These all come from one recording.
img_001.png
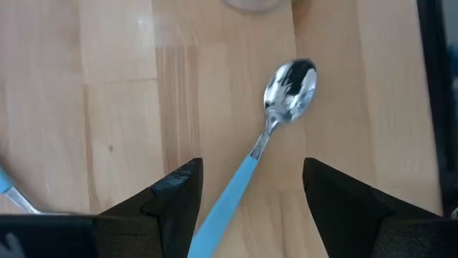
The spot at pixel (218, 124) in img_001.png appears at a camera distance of 15.2 cm.
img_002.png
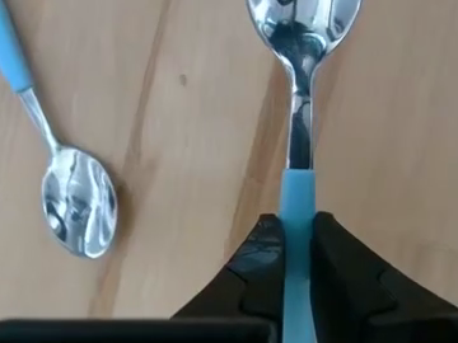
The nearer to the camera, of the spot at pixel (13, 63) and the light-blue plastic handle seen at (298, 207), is the light-blue plastic handle seen at (298, 207).
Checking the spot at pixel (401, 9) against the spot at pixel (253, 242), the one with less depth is the spot at pixel (253, 242).
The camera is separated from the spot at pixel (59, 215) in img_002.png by 15.6 cm.
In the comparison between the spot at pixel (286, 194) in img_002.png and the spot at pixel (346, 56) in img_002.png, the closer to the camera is the spot at pixel (286, 194) in img_002.png.
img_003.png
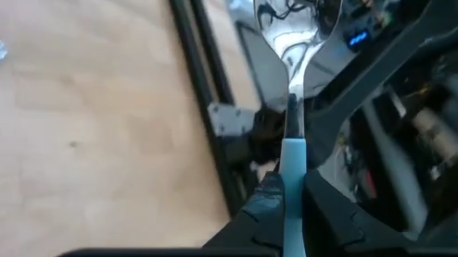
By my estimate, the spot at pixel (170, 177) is 38.0 cm from the camera.
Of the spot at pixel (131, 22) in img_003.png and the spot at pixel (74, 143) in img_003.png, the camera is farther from the spot at pixel (131, 22) in img_003.png.
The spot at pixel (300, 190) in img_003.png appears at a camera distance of 9.0 cm.
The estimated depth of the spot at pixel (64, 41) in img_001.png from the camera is 14.9 cm.
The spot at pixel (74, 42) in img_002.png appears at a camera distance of 16.3 cm.
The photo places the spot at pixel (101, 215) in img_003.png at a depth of 29.9 cm.
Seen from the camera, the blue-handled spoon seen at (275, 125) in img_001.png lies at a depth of 15.2 cm.
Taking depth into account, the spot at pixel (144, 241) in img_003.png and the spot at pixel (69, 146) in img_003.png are 12.1 cm apart.
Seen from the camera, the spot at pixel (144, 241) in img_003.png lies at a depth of 32.0 cm.
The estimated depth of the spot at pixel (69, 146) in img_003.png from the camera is 30.4 cm.
